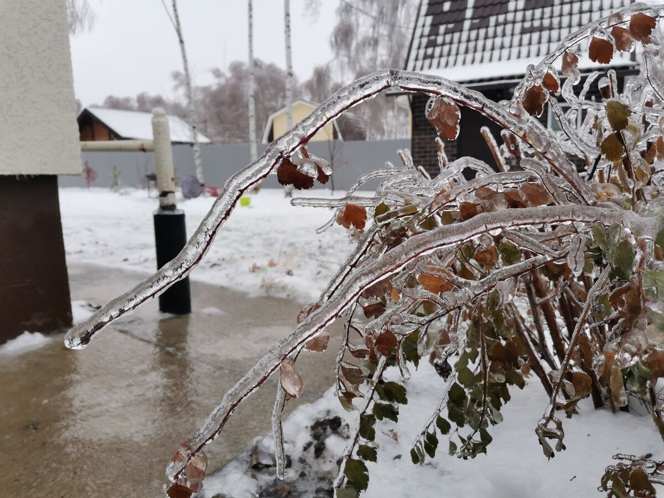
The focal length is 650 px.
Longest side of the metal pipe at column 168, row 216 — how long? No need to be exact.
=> About 1.2 meters, I think.
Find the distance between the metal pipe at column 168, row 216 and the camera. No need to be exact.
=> 3.7 meters, roughly.
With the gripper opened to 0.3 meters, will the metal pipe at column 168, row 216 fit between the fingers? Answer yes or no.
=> Yes
